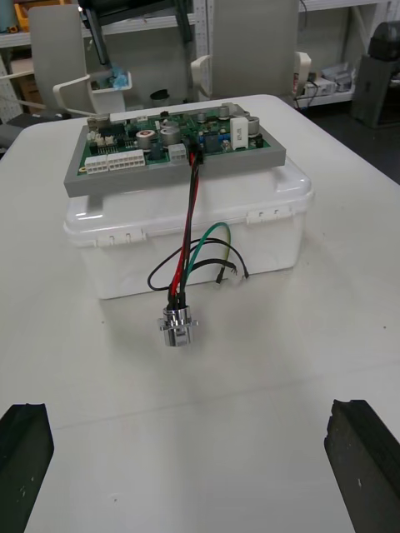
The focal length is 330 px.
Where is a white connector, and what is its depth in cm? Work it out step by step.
Pixel: (175, 152)
Edge pixels: (168, 154), (186, 152)
Apparent size = √((186 - 168)² + (154 - 152)²) = 18 px
Actual size ≈ 1.5 cm
Distance from the camera = focal length · actual size / apparent size = 330 · 1.5 / 18 = 27.5 cm
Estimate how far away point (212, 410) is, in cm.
27.1
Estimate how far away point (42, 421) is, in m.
0.097
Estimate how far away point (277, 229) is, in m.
0.343
